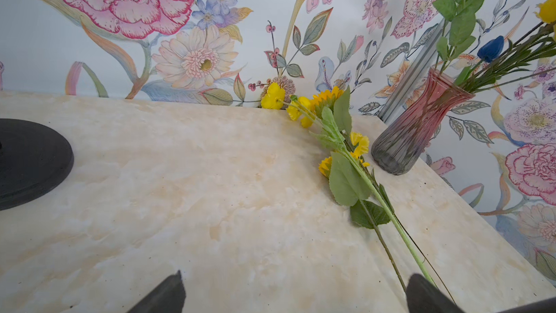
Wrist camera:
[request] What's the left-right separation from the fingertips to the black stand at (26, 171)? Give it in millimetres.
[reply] 265 mm to the left.
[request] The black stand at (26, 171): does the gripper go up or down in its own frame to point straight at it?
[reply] Down.
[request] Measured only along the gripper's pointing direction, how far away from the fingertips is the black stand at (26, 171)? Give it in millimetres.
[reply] About 132 mm.
